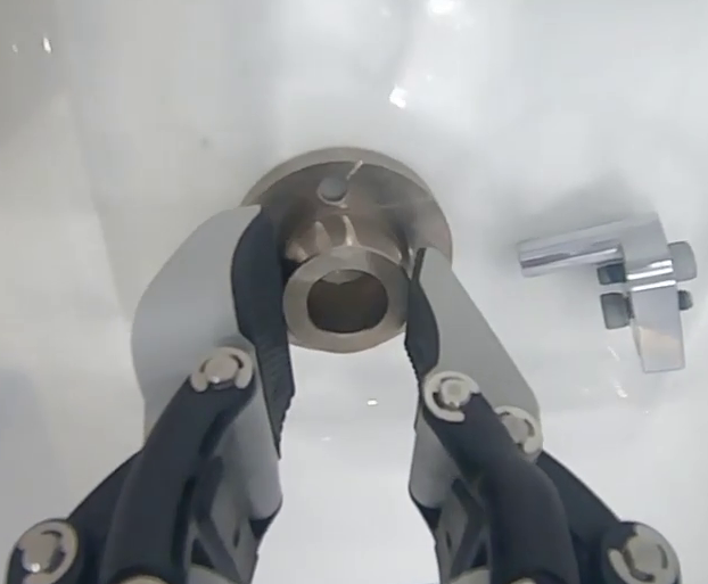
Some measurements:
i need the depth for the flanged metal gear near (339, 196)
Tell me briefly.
132 millimeters.
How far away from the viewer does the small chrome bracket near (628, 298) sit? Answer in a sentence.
Its depth is about 148 millimeters.
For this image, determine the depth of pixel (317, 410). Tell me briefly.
Approximately 177 millimeters.
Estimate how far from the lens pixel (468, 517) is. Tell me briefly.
82 millimeters from the camera.
